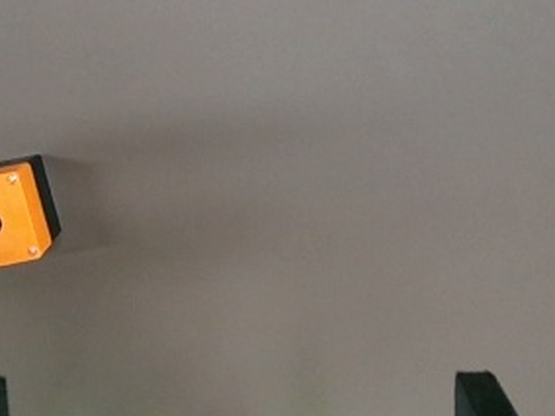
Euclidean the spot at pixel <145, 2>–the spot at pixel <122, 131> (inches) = 4.6
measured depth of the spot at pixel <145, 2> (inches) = 25.1
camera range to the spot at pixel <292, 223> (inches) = 27.5
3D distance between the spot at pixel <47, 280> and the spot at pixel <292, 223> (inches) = 9.2
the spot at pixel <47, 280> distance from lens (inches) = 28.2
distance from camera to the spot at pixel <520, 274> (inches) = 28.0
